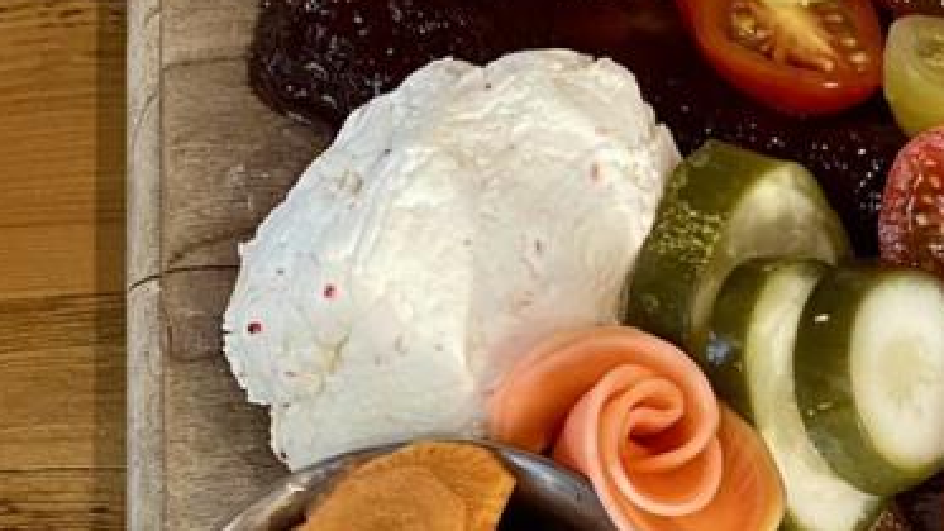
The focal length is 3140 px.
depth to the soft goat cheese round seen at 444,249 = 38.2 centimeters
the pickled cucumber slice seen at 725,236 range from camera = 39.5 centimeters
the soft goat cheese round seen at 444,249 ↔ the pickled cucumber slice seen at 725,236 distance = 3.6 centimeters
depth reading for the spot at 780,249 = 40.6 centimeters
camera depth of the spot at 436,254 = 38.2 centimeters
the spot at 426,309 z distance from camera = 38.2 centimeters
Distance (the spot at 552,198, the spot at 426,309) = 2.2 centimeters
